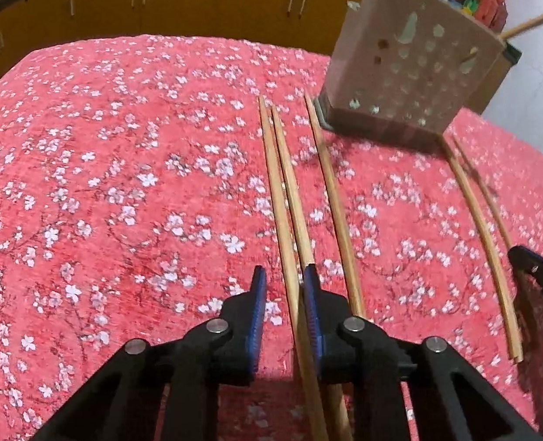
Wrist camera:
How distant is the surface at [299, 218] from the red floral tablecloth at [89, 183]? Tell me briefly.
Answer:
Best guess: 13.8 centimeters.
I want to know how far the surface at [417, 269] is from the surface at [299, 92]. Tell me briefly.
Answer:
Roughly 19.6 centimeters.
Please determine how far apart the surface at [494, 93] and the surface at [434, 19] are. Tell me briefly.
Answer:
Close to 204.3 centimeters.
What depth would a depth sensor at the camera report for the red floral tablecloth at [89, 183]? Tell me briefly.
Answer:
About 14.5 centimeters from the camera.
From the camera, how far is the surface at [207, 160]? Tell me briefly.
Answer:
Maybe 17.4 centimeters.
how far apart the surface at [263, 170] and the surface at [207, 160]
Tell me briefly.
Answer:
Estimated: 3.9 centimeters.
